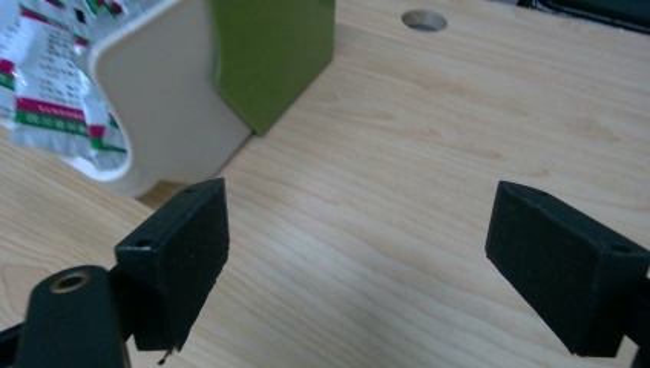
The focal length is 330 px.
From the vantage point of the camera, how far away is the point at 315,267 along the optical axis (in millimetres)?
190

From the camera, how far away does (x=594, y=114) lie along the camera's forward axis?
27.4 cm

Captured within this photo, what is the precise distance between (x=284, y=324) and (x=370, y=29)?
0.990 feet

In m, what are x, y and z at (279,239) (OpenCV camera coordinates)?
(-0.027, 0.034, 0.200)

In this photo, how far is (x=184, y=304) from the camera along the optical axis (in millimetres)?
70

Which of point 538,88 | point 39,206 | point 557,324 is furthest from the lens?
point 538,88

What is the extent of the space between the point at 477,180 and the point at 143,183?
0.680 feet

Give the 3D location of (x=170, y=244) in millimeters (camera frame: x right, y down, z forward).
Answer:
(-30, 12, 65)

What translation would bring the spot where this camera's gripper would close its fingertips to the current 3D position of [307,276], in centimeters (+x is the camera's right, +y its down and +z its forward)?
(-1.8, 4.6, 7.5)

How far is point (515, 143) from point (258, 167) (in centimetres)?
19.4

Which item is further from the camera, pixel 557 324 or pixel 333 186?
pixel 333 186

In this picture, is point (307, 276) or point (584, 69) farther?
point (584, 69)

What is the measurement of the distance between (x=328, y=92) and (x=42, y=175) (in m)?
0.22

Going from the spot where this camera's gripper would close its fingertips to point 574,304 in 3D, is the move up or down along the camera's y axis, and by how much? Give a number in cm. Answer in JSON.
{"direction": "down", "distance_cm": 1.8}

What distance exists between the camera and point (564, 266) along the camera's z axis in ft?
0.22

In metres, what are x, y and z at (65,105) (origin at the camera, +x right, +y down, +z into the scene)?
(-0.127, -0.039, 0.162)

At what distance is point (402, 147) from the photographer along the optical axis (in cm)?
24.7

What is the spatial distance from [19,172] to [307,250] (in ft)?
0.68

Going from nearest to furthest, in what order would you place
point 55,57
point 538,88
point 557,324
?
point 557,324
point 55,57
point 538,88

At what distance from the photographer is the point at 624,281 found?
2.36 inches

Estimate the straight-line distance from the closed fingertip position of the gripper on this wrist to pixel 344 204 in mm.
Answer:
104

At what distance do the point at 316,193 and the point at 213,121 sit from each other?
0.257 feet

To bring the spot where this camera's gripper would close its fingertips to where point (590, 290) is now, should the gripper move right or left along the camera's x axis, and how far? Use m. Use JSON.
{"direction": "right", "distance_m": 0.041}

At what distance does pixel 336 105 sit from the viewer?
275mm

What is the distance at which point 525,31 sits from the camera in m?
0.35

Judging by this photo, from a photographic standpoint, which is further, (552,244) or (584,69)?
(584,69)

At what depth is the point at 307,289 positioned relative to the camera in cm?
18.3
